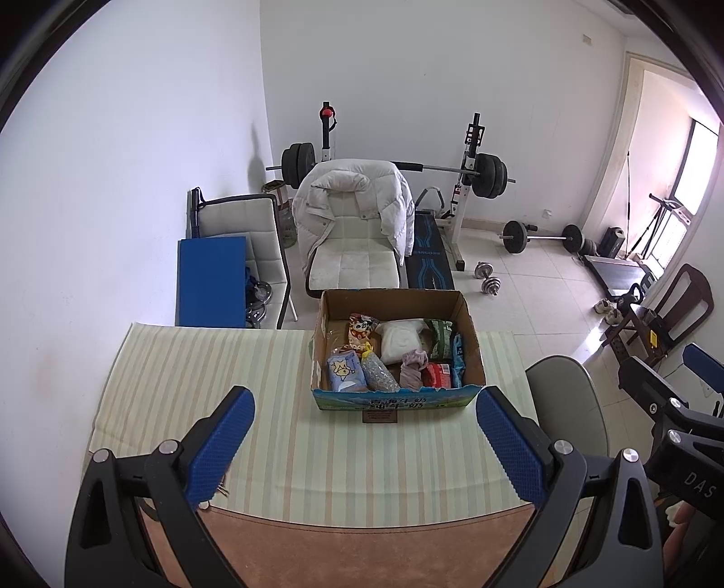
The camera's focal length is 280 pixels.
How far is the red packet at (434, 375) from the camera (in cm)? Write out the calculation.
Physical size: about 6.1 cm
Opposite edges: (422, 375), (450, 375)
Size in the image = 450 - 422 = 28 px
Depth = focal length * physical size / size in the image = 280 * 6.1 / 28 = 61.0 cm
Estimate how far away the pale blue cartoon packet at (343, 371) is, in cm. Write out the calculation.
Physical size: about 7.2 cm
Opposite edges: (328, 374), (362, 368)
Size in the image = sqrt((362 - 328)^2 + (374 - 368)^2) = 35 px
Depth = focal length * physical size / size in the image = 280 * 7.2 / 35 = 57.6 cm
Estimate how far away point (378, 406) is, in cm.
53.8
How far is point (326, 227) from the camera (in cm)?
137.8
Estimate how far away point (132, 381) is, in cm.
55.2
